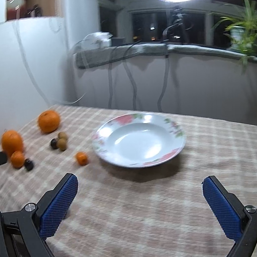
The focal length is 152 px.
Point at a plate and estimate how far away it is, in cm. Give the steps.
Position in the image: (139, 141)
Opposite edges: (92, 140), (185, 140)
Apparent size = 185 − 92 = 93 px
Actual size ≈ 17.6 cm
Depth = focal length × actual size / apparent size = 152 × 17.6 / 93 = 28.8 cm
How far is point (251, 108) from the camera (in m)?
0.485
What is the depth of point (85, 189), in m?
0.225
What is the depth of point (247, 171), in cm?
22.4
